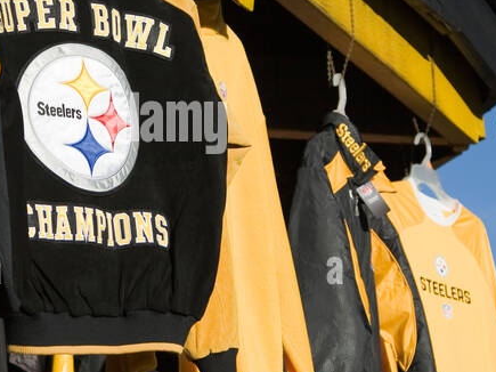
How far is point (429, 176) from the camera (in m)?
6.008
